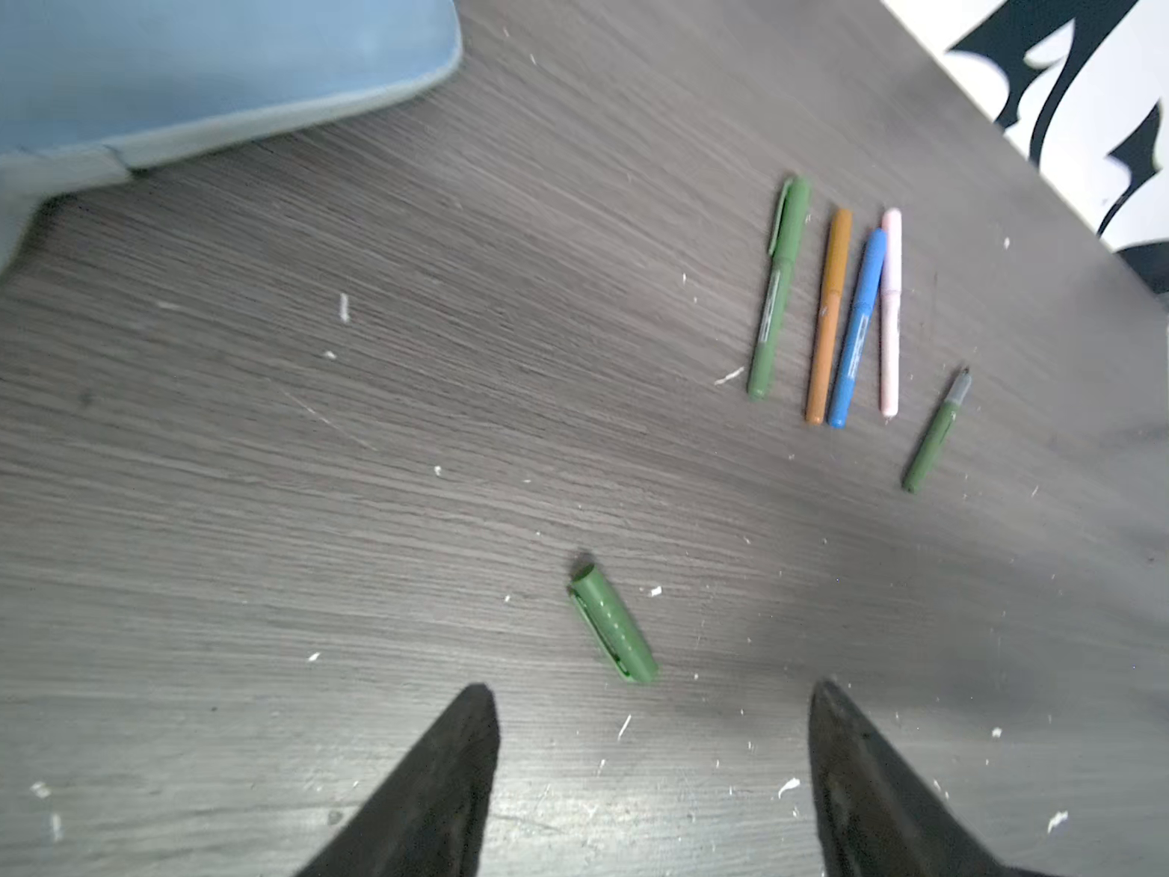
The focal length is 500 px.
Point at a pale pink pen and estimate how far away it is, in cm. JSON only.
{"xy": [893, 213], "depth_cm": 36.4}
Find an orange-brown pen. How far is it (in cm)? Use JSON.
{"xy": [833, 278], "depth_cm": 32.5}
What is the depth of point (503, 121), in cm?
23.1
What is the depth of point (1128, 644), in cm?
50.5
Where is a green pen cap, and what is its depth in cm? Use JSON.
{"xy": [594, 596], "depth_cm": 22.0}
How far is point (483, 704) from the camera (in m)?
0.09
